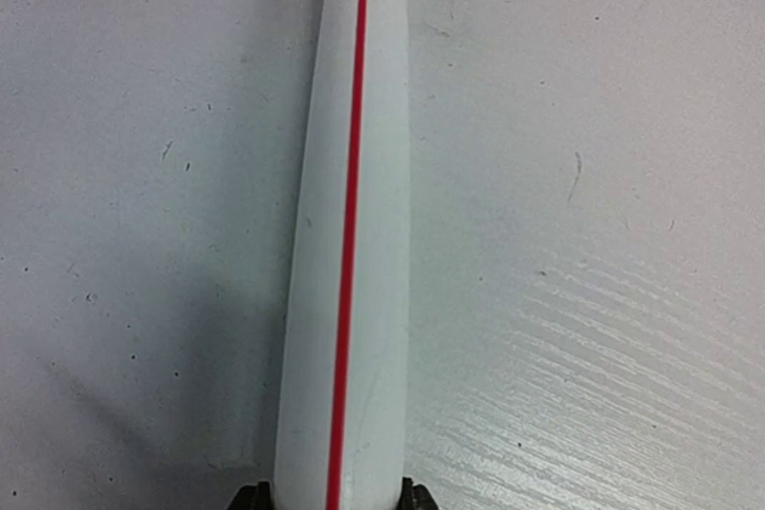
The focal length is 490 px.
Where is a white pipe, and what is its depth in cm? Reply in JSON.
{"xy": [368, 476], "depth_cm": 8.9}
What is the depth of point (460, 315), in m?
0.112
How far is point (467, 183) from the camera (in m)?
0.124
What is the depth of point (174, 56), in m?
0.148
